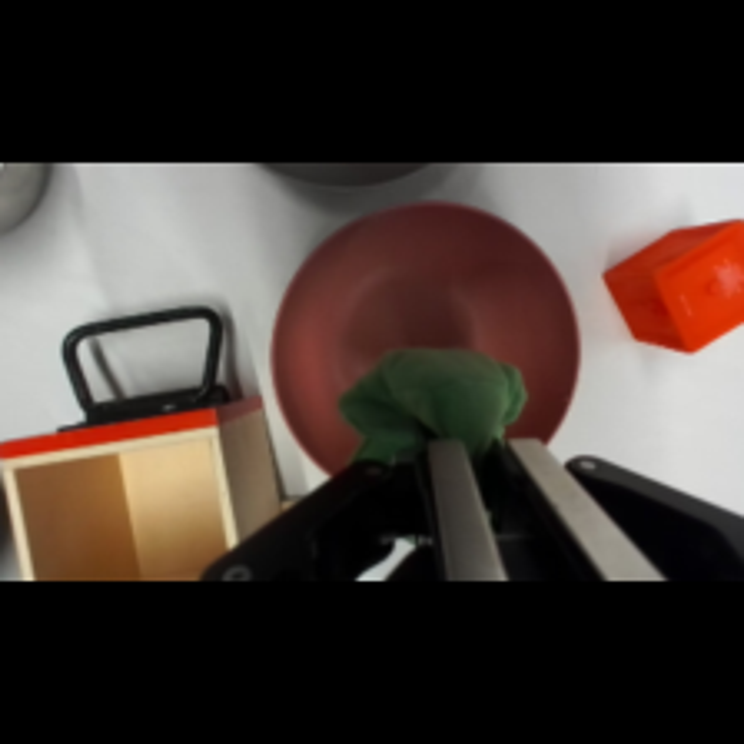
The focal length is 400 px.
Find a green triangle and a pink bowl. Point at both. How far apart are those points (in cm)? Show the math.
Green triangle: at (436, 403), depth ≈ 13.0 cm
Pink bowl: at (499, 274), depth ≈ 24.6 cm
Offset in the image plane ≈ 9.2 cm
Depth offset = 24.6 - 13.0 = 11.6 cm
Distance = √(offset in the image plane² + depth offset²) = √(9.2² + 11.6²) = 14.8 cm
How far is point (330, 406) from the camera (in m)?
0.267
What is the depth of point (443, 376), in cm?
13.5
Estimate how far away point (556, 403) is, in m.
0.236
